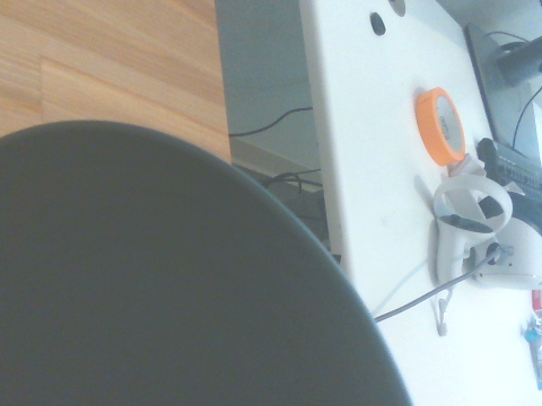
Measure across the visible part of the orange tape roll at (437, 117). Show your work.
Actual size: about 10.0 cm
Edges: (428, 91), (452, 162)
Size in pixels = sqrt((452 - 428)^2 + (162 - 91)^2) = 75 px
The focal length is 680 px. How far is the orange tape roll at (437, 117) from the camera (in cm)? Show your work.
Distance = focal length * actual size / size in pixels = 680 * 10.0 / 75 = 90.7 cm
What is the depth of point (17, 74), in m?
0.416
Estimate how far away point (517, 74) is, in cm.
132.6
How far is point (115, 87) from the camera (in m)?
0.483
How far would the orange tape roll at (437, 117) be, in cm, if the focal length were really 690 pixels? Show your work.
Distance = focal length * actual size / size in pixels = 690 * 10.0 / 75 = 92.0 cm
